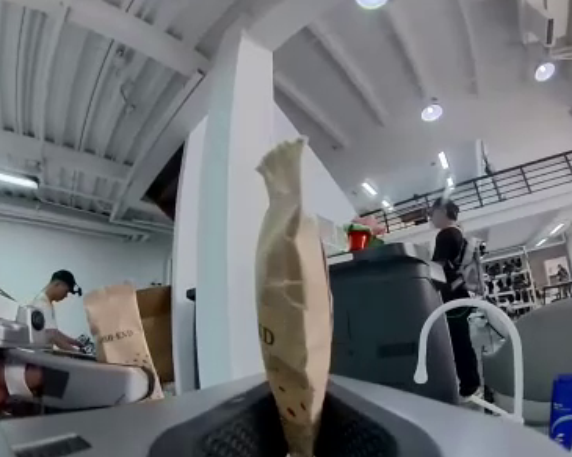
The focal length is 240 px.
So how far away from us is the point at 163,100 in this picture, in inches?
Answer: I'd estimate 75 in.
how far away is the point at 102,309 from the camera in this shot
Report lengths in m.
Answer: I'd say 0.16 m.
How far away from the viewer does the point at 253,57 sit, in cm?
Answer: I'd say 116 cm.
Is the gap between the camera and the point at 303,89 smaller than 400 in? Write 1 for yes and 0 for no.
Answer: 1
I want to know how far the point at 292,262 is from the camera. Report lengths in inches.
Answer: I'd say 3 in.
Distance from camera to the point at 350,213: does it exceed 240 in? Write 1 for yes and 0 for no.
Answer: 0
